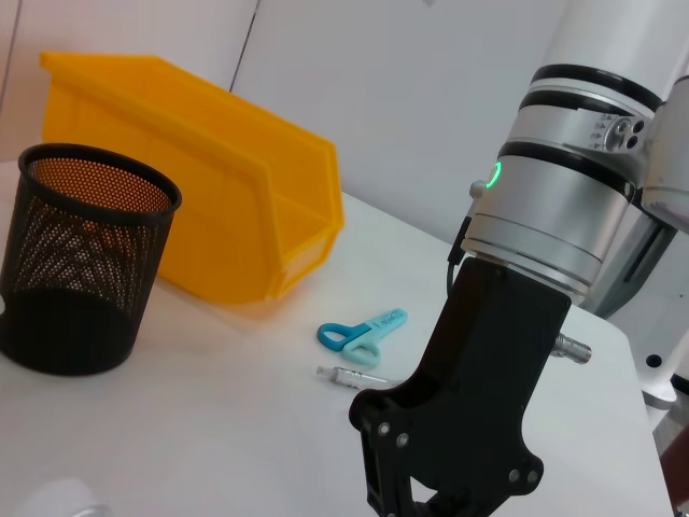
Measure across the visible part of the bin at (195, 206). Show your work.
Actual size ≈ 23.9 cm
Edges: (45, 112), (330, 253)
Size in pixels = sqrt((330 - 45)^2 + (253 - 112)^2) = 318 px
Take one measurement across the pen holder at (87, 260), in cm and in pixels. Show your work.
Actual size ≈ 12.8 cm
Edges: (68, 374), (104, 151)
Size in pixels = sqrt((104 - 68)^2 + (374 - 151)^2) = 226 px
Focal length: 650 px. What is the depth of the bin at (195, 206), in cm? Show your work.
Depth = focal length * actual size / size in pixels = 650 * 23.9 / 318 = 48.9 cm
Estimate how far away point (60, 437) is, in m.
0.321
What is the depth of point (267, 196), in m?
0.428
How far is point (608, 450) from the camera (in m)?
0.520
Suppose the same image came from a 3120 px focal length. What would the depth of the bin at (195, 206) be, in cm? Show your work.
Depth = focal length * actual size / size in pixels = 3120 * 23.9 / 318 = 234.5 cm
